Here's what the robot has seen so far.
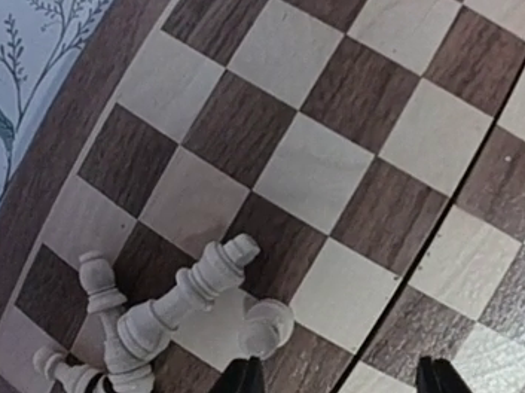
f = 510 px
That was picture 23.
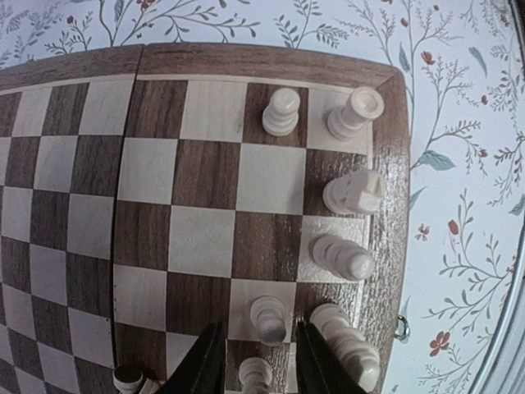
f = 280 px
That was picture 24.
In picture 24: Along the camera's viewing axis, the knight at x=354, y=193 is 0.093 metres out.
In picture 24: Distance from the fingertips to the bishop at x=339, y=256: 0.040 metres.
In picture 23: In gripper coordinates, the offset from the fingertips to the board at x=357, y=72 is 0.005 metres to the right, 0.030 metres up and 0.098 metres forward.
